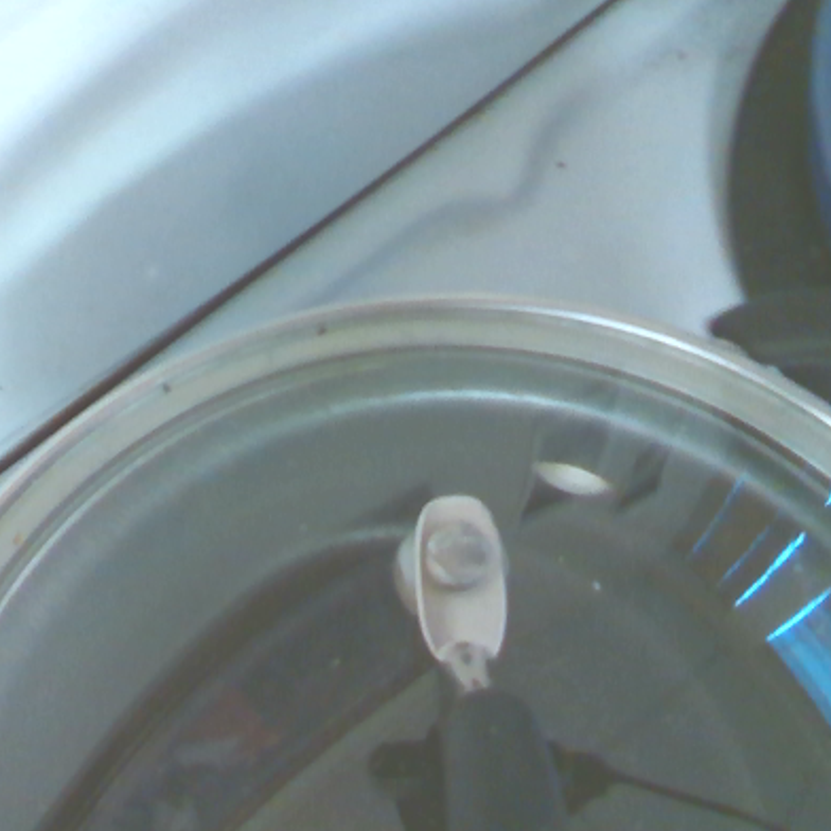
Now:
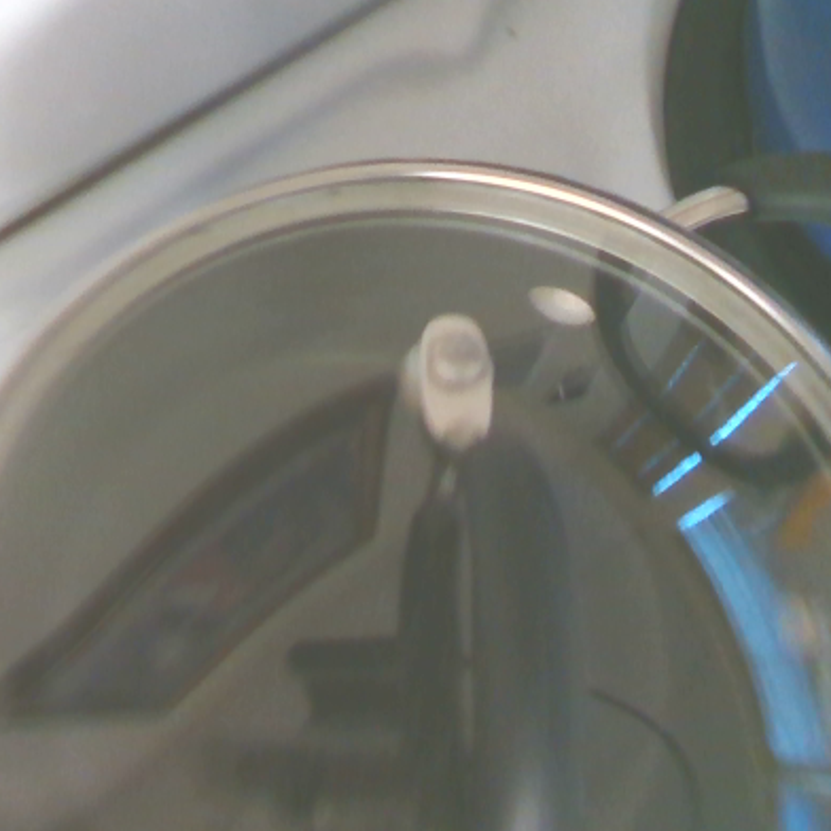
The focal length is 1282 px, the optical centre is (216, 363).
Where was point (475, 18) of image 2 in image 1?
[520, 155]
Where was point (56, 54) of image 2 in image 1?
[75, 261]
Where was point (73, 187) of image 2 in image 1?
[112, 379]
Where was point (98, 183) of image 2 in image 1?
[138, 372]
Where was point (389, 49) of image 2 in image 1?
[430, 199]
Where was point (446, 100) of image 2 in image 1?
[496, 244]
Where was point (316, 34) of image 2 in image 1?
[351, 195]
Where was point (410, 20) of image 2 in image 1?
[450, 166]
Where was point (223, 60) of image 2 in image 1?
[255, 235]
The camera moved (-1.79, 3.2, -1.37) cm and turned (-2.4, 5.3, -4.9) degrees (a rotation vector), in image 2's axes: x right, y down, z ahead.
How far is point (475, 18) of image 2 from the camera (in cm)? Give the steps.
Same point in image 1: (520, 155)
Lens distortion: small
Without the rotation = (520, 155) rotated by (2.4, -5.3, 4.9) degrees = (418, 125)
Disparity in y = 125 - 18 = 107 px
Pixels from centre = 125 - 363 = -238 px
Depth = (focal length * move down - pixels from centre * move ahead) / disparity = (1282 * 3.2 - (-238) * (-1.37)) / 107 = (4102.4 - 326.06) / 107 = 3776.34 / 107 = 35.3 cm
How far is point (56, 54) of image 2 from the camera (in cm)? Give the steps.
Same point in image 1: (75, 261)
Lens distortion: small
Without the rotation = (75, 261) rotated by (2.4, -5.3, 4.9) degrees = (-36, 188)
Disparity in y = 188 - 54 = 134 px
Pixels from centre = 188 - 363 = -175 px
Depth = (focal length * move down - pixels from centre * move ahead) / disparity = (1282 * 3.2 - (-175) * (-1.37)) / 134 = (4102.4 - 239.75) / 134 = 3862.65 / 134 = 28.8 cm
